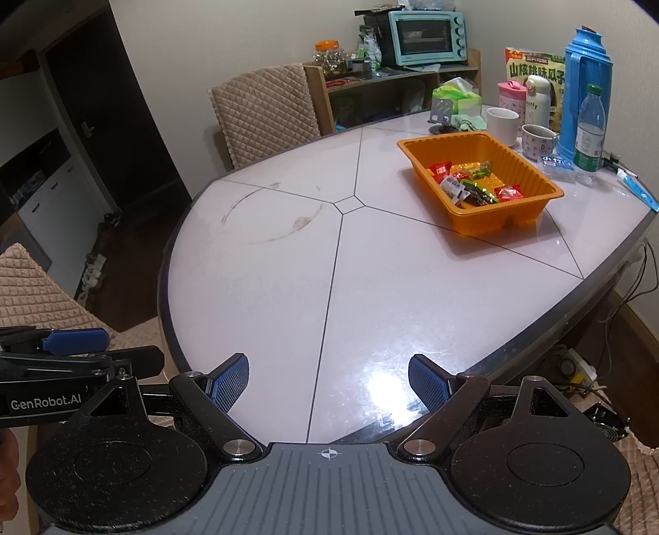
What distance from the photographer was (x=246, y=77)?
3.560 ft

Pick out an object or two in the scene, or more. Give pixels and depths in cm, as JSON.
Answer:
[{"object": "orange tray", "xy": [511, 214], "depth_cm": 40.9}]

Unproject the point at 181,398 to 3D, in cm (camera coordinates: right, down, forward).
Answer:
(-4.2, 3.2, 7.5)

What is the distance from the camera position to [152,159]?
8.113 feet

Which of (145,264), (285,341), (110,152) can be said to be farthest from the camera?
(110,152)

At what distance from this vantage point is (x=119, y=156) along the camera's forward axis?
7.656ft

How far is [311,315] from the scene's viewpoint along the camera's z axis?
40.6cm

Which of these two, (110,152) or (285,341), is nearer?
(285,341)

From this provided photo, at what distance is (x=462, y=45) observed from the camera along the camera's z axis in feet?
3.72

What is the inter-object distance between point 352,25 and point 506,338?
5.444 ft

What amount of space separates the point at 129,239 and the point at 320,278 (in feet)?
8.13

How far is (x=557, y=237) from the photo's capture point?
15.87 inches

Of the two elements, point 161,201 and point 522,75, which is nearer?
point 522,75

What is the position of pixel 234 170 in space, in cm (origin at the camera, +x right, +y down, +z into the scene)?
(-26.6, -31.6, 79.1)

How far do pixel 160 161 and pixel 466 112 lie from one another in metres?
2.80

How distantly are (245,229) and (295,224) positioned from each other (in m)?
0.10

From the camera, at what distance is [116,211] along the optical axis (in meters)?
2.62

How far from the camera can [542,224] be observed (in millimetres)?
428
